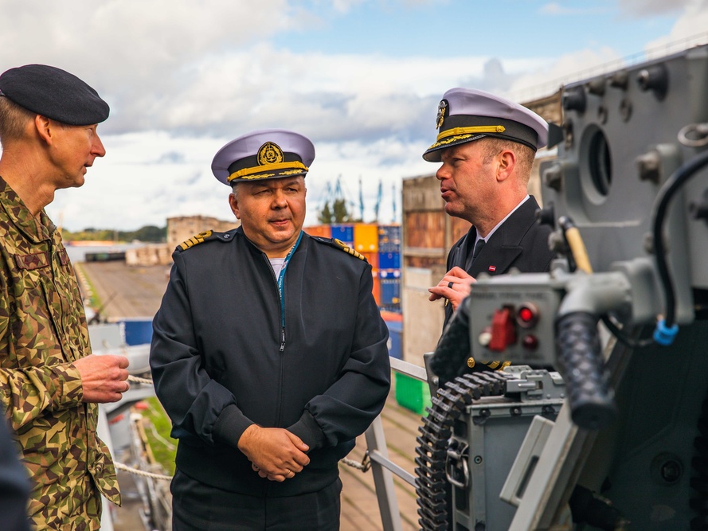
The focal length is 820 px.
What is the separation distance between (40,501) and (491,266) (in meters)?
1.81

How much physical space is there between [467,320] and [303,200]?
5.09 feet

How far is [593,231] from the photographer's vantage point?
1.86 m

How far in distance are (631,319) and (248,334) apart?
5.80 ft

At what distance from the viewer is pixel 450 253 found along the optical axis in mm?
3744

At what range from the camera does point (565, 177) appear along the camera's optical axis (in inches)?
76.3

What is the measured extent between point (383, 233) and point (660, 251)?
120ft

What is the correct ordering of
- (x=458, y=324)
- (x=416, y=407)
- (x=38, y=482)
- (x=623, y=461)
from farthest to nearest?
(x=416, y=407), (x=38, y=482), (x=623, y=461), (x=458, y=324)

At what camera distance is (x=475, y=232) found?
11.5ft

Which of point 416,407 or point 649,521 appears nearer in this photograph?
point 649,521

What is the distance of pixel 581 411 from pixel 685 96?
642 mm

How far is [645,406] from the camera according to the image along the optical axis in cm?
225

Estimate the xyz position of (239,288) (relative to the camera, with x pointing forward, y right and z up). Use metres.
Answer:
(3.21, -0.45, -0.09)

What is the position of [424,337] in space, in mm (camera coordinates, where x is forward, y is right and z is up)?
(30737, 2638, -2698)

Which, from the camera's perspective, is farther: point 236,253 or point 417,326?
point 417,326

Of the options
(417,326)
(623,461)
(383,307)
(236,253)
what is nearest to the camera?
(623,461)

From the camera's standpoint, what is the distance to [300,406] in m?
3.09

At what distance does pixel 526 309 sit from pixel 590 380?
0.96ft

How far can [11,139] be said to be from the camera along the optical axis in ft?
9.43

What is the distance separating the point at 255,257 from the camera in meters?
3.29

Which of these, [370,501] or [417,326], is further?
[417,326]

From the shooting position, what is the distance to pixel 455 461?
7.96ft

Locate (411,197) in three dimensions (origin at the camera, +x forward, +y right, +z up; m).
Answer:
(30.01, 2.08, 2.49)
